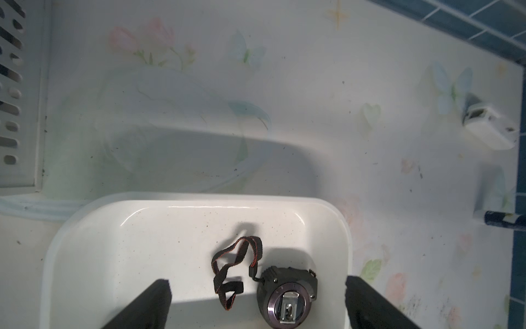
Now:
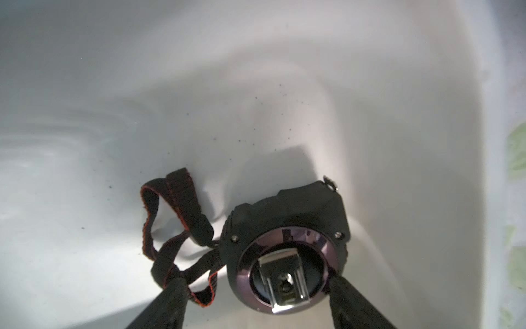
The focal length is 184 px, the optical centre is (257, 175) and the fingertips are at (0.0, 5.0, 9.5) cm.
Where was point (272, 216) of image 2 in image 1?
[291, 276]
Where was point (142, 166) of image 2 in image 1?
[227, 222]
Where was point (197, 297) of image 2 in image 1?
[226, 303]
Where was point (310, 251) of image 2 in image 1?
[301, 297]
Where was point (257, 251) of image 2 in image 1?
[283, 290]
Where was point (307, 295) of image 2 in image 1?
[295, 319]
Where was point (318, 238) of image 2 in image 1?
[305, 294]
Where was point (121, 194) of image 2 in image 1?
[209, 231]
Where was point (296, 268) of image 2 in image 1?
[294, 304]
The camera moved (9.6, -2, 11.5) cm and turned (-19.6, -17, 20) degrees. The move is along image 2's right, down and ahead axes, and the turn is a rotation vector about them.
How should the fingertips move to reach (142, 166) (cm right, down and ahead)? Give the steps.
In image 1: (227, 222)
Lens distortion: small
Corrected for the turn = (227, 222) rotated by (19.6, 17, -20) degrees = (288, 157)
Parallax in x = 288 - 142 = 146 px
Pixels from centre = 288 - 257 = 31 px
Depth = (focal length × move right - pixels from centre × move ahead) / parallax = (184 × 9.6 - 31 × 11.5) / 146 = (1766.4 - 356.5) / 146 = 1409.9 / 146 = 9.7 cm
Right of the camera = (x - centre x) × depth / focal length = (142 - 257) × 9.7 / 184 = -6.1 cm
Down from the camera = (y - centre y) × depth / focal length = (166 - 175) × 9.7 / 184 = -0.5 cm
From the fingertips = (right, down, depth) - fingertips = (-6.1, -0.5, 9.7) - (0.0, 5.0, 9.5) = (-6.1, -5.5, 0.2) cm
Would closing now pinch that exact spot? no
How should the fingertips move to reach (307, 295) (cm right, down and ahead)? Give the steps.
In image 1: (295, 319)
Lens distortion: small, but non-square pixels can throw off triangulation
Depth ≈ 8.5 cm
Right of the camera ≈ 2.3 cm
Down from the camera ≈ 5.2 cm
From the fingertips = (right, down, depth) - fingertips = (2.3, 5.2, 8.5) - (0.0, 5.0, 9.5) = (2.3, 0.2, -1.0) cm
Would closing now pinch that exact spot? maybe
